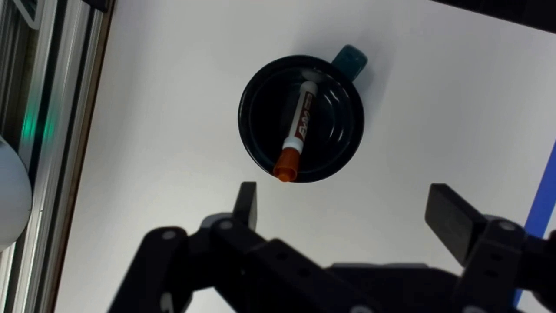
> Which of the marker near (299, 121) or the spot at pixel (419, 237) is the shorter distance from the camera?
marker near (299, 121)
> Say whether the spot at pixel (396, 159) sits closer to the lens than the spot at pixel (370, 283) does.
nope
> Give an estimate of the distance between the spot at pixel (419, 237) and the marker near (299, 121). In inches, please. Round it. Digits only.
8
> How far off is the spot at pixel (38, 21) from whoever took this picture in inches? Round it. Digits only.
13
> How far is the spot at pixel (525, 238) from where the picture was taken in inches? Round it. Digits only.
4
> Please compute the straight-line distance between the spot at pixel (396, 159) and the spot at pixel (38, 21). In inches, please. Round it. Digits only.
16
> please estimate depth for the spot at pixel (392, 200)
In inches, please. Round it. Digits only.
14
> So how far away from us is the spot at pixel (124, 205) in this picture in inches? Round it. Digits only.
15
